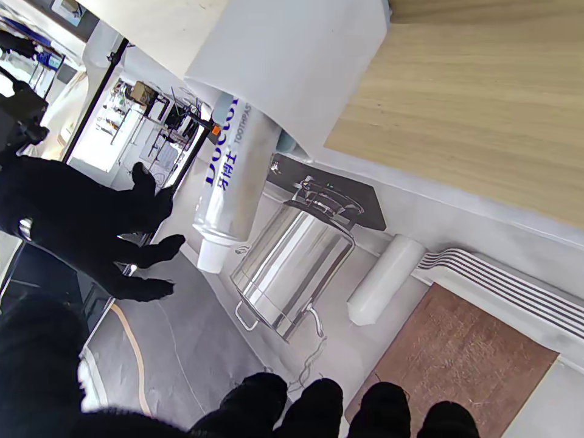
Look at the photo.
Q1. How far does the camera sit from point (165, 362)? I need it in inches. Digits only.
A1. 32.1

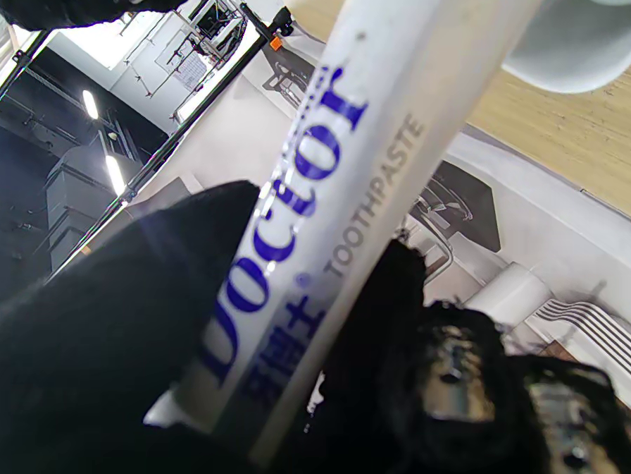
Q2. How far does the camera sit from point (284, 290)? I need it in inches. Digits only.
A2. 2.7

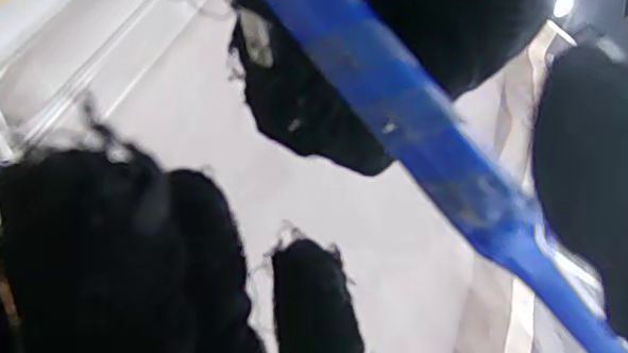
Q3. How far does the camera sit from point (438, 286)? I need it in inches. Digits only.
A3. 27.9

